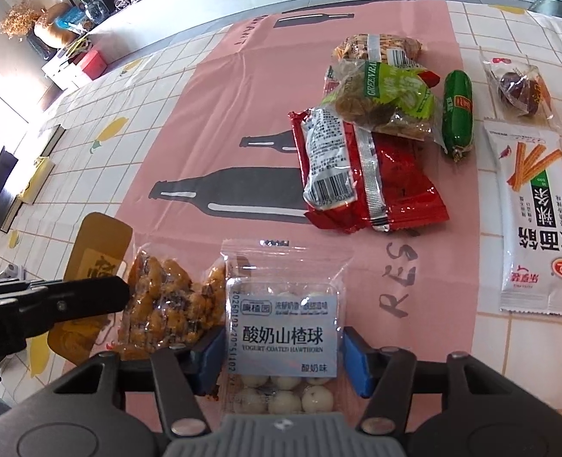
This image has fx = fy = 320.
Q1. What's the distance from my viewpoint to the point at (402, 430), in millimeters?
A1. Around 51 millimeters.

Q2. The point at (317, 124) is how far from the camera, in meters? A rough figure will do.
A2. Roughly 0.22 meters from the viewpoint.

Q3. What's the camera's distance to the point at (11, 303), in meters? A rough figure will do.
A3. Around 0.08 meters.

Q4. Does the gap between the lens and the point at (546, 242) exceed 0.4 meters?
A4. no

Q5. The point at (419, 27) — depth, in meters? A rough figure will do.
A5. 0.28 meters.

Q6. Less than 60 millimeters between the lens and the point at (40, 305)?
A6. no

